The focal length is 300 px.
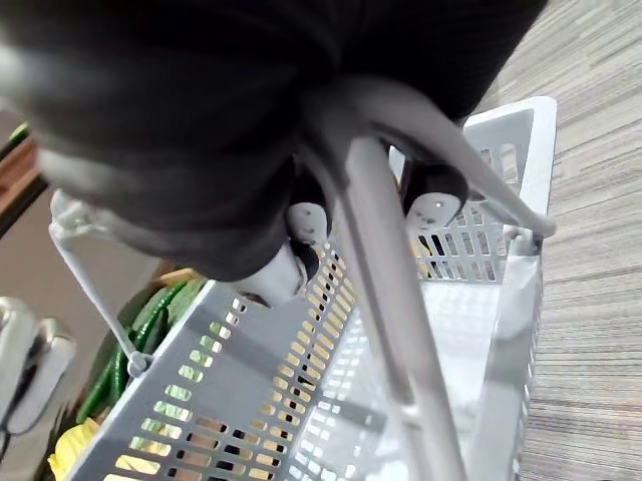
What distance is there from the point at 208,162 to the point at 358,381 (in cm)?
33.0

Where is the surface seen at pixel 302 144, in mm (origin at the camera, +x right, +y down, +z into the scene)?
(-2, -24, 67)

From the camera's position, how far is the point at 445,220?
0.317ft

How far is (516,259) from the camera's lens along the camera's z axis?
6.50 inches

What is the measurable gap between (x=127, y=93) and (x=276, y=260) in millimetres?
59

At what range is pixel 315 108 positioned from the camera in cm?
6.3

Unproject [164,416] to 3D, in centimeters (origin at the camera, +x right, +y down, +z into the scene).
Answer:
(-12.5, 13.7, 25.3)

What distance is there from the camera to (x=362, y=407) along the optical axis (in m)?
0.317

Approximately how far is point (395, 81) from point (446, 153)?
24 mm

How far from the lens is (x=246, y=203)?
7.2cm

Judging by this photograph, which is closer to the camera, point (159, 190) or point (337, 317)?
point (159, 190)

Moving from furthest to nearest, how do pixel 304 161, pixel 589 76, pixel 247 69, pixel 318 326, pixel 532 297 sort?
pixel 589 76 → pixel 318 326 → pixel 532 297 → pixel 304 161 → pixel 247 69

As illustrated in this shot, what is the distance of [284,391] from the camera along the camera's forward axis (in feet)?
1.099

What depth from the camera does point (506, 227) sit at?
16.6cm

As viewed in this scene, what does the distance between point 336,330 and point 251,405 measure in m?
0.135

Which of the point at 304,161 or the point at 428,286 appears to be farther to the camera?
the point at 428,286

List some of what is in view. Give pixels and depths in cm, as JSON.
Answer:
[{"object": "basket handle", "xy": [377, 262], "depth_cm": 6.6}]

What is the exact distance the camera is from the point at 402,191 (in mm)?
92
